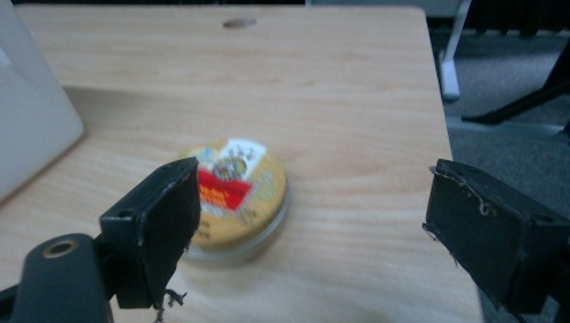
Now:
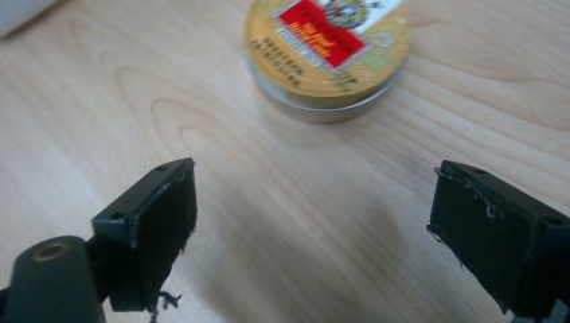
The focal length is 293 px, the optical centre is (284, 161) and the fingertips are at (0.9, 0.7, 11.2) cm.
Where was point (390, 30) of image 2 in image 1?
[268, 169]
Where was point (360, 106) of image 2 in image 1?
[273, 233]
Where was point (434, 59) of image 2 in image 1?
[312, 177]
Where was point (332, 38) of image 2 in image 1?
[225, 190]
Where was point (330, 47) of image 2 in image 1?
[226, 197]
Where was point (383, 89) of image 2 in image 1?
[282, 212]
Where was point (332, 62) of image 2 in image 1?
[231, 208]
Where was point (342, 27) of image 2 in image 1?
[230, 180]
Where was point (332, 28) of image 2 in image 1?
[223, 183]
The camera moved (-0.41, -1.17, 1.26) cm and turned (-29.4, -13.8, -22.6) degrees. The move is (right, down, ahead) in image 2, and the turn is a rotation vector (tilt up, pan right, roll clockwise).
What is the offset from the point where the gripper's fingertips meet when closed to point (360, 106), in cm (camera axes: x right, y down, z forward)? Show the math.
In image 1: (273, 233)
Lens distortion: small
With the camera's turn undone = (273, 233) rotated by (29.4, 13.8, 22.6) degrees = (347, 87)
Disparity in y = 87 - 106 = -19 px
Pixels from centre = 87 - 161 = -74 px
Depth = (focal length × move down - pixels from centre × move ahead) / disparity = (293 × (-1.17) - (-74) × 1.26) / (-19) = (-342.81 - (-93.24)) / (-19) = -249.57 / (-19) = 13.1 cm
Right of the camera = (x - centre x) × depth / focal length = (360 - 284) × 13.1 / 293 = 3.4 cm
Down from the camera = (y - centre y) × depth / focal length = (106 - 161) × 13.1 / 293 = -2.5 cm
Offset = (right, down, depth) - fingertips = (3.4, -2.5, 13.1) - (0.9, 0.7, 11.2) = (2.5, -3.2, 1.9) cm
Is that point where the fingertips would close? no
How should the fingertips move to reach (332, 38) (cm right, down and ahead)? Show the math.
In image 1: (225, 190)
Lens distortion: small
With the camera's turn undone = (225, 190) rotated by (29.4, 13.8, 22.6) degrees = (318, 23)
Disparity in y = 23 - 38 = -15 px
Pixels from centre = 23 - 161 = -138 px
Depth = (focal length × move down - pixels from centre × move ahead) / disparity = (293 × (-1.17) - (-138) × 1.26) / (-15) = (-342.81 - (-173.88)) / (-15) = -168.93 / (-15) = 11.3 cm
Right of the camera = (x - centre x) × depth / focal length = (332 - 284) × 11.3 / 293 = 1.9 cm
Down from the camera = (y - centre y) × depth / focal length = (38 - 161) × 11.3 / 293 = -4.7 cm
Offset = (right, down, depth) - fingertips = (1.9, -4.7, 11.3) - (0.9, 0.7, 11.2) = (1.0, -5.4, 0.1) cm
Is that point where the fingertips would close? no
